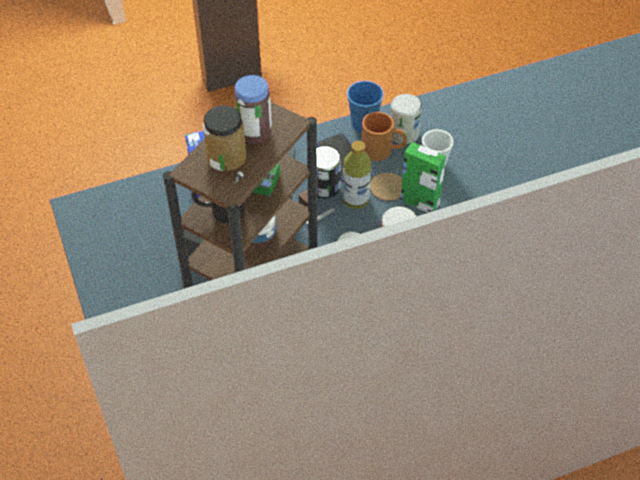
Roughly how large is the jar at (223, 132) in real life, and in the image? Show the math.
Actual size ≈ 12.2 cm
Opposite edges: (221, 105), (227, 170)
Size in the image = √((227 − 221)² + (170 − 105)²) = 65 px
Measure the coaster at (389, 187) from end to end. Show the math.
Actual size ≈ 7.5 cm
Opposite edges: (370, 187), (401, 187)
Size in the image = 401 − 370 = 31 px
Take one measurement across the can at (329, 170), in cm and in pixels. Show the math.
Actual size ≈ 12.1 cm
Opposite edges: (329, 147), (329, 197)
Size in the image = 197 − 147 = 50 px
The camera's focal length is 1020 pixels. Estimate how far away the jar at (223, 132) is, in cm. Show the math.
Distance from the camera = focal length × actual size / size in the image = 1020 × 12.2 / 65 = 191.4 cm
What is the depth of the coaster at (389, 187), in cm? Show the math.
Distance from the camera = focal length × actual size / size in the image = 1020 × 7.5 / 31 = 246.8 cm
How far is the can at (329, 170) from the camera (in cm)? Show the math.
Distance from the camera = focal length × actual size / size in the image = 1020 × 12.1 / 50 = 246.8 cm
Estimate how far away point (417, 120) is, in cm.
250.3
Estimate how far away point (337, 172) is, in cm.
239.2
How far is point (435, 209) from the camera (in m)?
2.426
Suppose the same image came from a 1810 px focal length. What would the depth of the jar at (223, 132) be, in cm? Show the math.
Distance from the camera = focal length × actual size / size in the image = 1810 × 12.2 / 65 = 339.7 cm
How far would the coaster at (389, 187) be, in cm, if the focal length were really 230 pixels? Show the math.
Distance from the camera = focal length × actual size / size in the image = 230 × 7.5 / 31 = 55.6 cm
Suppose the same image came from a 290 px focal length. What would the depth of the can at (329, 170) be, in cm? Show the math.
Distance from the camera = focal length × actual size / size in the image = 290 × 12.1 / 50 = 70.2 cm
